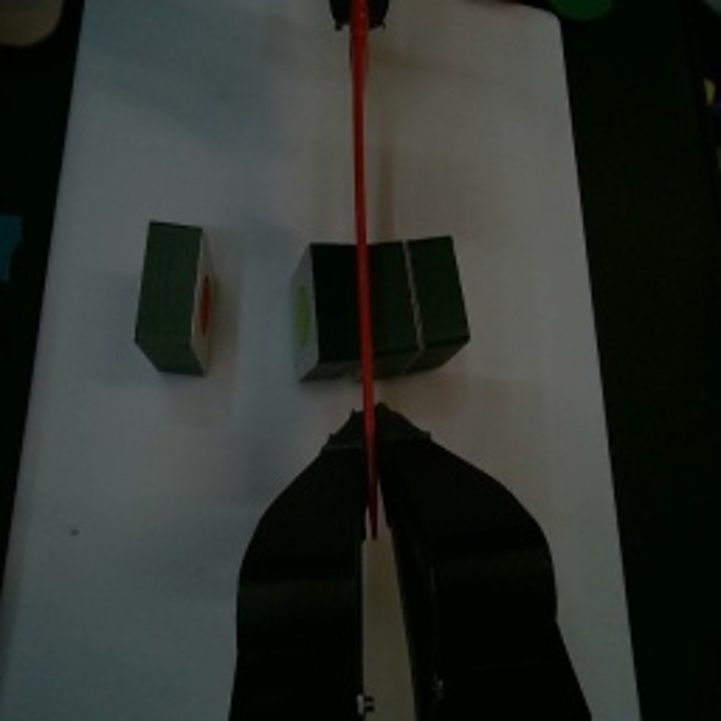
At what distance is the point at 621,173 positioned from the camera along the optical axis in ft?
0.761

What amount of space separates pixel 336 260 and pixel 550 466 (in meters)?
0.121

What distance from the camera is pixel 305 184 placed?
200mm

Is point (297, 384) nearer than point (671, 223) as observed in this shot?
Yes

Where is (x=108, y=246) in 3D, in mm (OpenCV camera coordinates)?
(-106, -38, 181)

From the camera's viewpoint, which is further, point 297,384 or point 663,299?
point 663,299

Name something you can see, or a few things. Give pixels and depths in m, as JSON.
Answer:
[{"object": "dark green sushi", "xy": [409, 308], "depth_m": 0.157}]

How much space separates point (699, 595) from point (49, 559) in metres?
0.276

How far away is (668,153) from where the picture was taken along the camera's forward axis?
24.0 centimetres

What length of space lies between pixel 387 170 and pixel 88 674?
197mm

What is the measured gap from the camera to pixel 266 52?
0.681 ft

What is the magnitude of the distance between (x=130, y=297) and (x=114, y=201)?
0.033m

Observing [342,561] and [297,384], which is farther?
[297,384]

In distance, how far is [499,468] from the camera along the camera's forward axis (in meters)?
0.193

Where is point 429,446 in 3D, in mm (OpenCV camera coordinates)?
(17, 15, 109)

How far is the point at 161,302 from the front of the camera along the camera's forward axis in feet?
0.471

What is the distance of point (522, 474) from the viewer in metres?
0.194

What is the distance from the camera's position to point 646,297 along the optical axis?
0.727 feet
